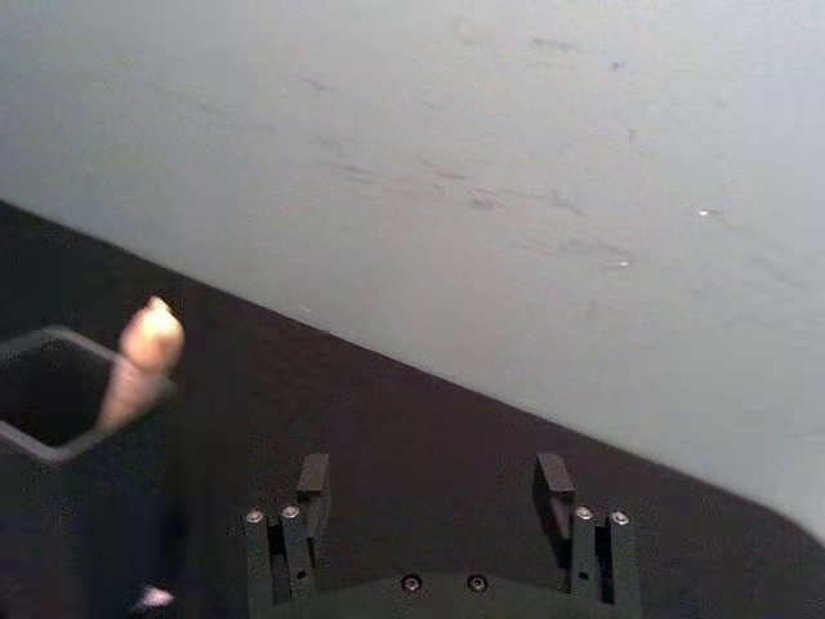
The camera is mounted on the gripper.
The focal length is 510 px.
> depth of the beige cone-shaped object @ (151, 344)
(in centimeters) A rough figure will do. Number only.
18
